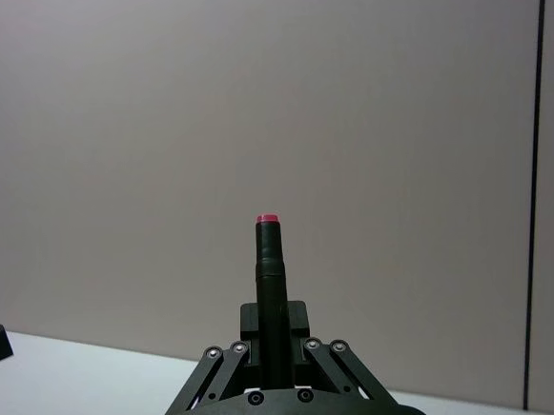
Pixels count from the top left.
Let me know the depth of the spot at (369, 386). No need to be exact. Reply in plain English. Maybe 12 cm.
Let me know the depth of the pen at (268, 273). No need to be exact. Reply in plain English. Maybe 16 cm.
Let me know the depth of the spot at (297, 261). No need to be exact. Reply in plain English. Maybe 48 cm.
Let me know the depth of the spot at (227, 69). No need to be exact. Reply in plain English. Maybe 45 cm.
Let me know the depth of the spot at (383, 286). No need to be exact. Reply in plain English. Maybe 45 cm.
